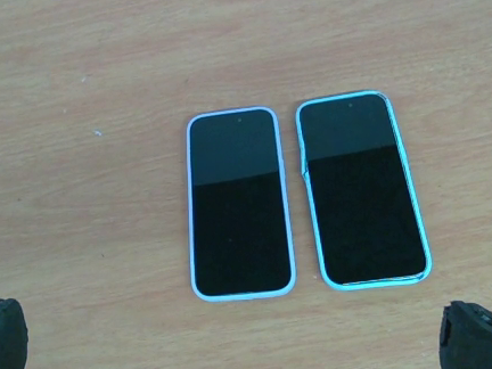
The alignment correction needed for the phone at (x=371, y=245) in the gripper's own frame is 9.7 cm to the right and 11.5 cm down.
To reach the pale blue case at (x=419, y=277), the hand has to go right.
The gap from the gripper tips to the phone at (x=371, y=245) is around 24.4 cm.
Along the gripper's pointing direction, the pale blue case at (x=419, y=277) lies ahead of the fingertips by 17.1 cm.
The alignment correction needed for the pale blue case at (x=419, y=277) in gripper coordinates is 12.6 cm to the right and 12.7 cm down.
